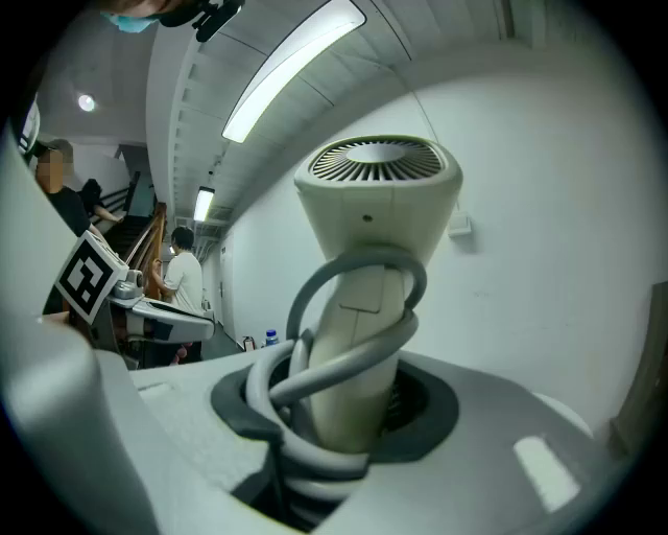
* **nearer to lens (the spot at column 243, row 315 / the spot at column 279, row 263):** The spot at column 279, row 263.
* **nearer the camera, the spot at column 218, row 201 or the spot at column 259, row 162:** The spot at column 259, row 162.
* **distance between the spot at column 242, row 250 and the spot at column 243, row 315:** 3.1 ft.
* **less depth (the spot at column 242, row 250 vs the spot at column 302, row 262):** The spot at column 302, row 262.
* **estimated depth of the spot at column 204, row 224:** 9.5 ft.
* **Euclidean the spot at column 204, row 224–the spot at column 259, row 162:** 7.7 ft.
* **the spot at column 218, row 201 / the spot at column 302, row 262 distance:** 8.4 ft.
